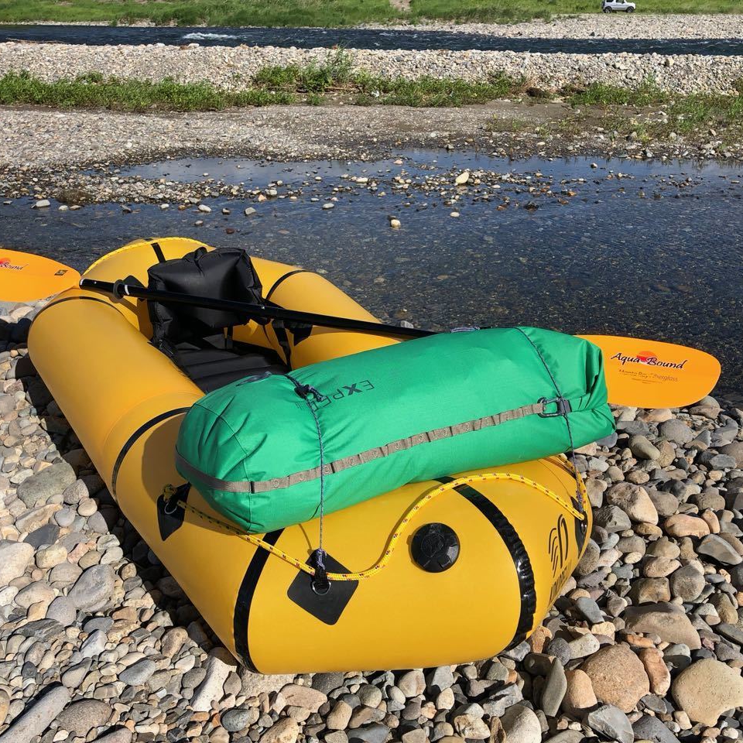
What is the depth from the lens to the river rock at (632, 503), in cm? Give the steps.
Edges: (610, 487), (658, 522)
Actual size across the view: about 27.2 cm
Size in the image = sqrt((658 - 610)^2 + (522 - 487)^2) = 59 px
Focal length: about 740 px
Distance = focal length * actual size / size in the image = 740 * 27.2 / 59 = 341.2 cm
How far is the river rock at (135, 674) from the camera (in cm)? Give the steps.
Edges: (119, 680), (155, 662)
Actual size across the view: about 14.2 cm
Size in the image = sqrt((155 - 119)^2 + (680 - 662)^2) = 40 px
Distance = focal length * actual size / size in the image = 740 * 14.2 / 40 = 262.7 cm
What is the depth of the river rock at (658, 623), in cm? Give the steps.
Edges: (624, 616), (699, 637)
Actual size across the view: about 29.0 cm
Size in the image = sqrt((699 - 624)^2 + (637 - 616)^2) = 78 px
Distance = focal length * actual size / size in the image = 740 * 29.0 / 78 = 275.1 cm
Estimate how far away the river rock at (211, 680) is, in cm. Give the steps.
Edges: (225, 650), (198, 712)
Actual size across the view: about 23.6 cm
Size in the image = sqrt((225 - 198)^2 + (712 - 650)^2) = 68 px
Distance = focal length * actual size / size in the image = 740 * 23.6 / 68 = 256.8 cm
